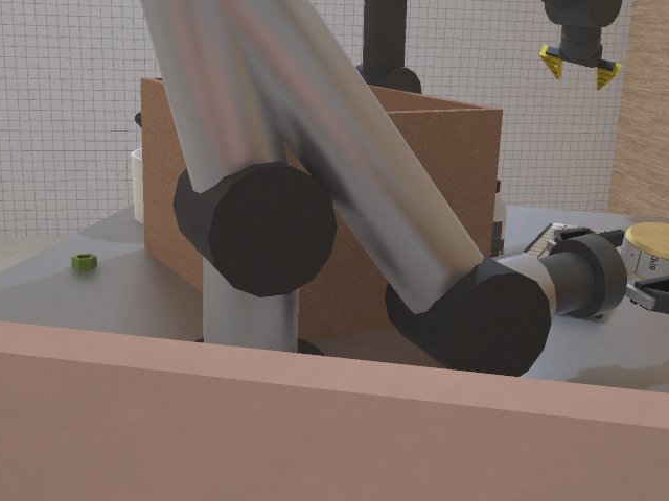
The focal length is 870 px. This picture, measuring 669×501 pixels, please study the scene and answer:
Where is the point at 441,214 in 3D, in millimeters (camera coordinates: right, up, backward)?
(84, 28, -685)

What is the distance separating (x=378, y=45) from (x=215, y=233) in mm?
795

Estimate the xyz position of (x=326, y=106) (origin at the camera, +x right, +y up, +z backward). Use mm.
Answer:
(-6, 103, -629)

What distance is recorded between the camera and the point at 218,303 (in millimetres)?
674

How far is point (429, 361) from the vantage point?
815 millimetres

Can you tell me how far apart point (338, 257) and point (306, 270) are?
7.39 inches

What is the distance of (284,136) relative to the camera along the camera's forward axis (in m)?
0.654

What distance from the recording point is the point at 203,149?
0.632 metres

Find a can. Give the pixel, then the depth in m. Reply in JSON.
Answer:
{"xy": [664, 251], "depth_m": 0.841}

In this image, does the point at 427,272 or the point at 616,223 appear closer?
the point at 427,272

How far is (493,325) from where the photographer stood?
0.694 metres

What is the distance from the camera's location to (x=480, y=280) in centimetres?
68.1

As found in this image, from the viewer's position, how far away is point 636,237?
86.5 centimetres

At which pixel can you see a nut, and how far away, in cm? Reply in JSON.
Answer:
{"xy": [84, 261], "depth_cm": 104.4}

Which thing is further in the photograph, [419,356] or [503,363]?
[419,356]

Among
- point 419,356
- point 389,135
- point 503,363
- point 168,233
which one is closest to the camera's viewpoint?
point 389,135

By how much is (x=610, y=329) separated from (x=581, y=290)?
15.9cm

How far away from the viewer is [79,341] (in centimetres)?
23.3

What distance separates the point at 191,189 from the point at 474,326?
244 mm
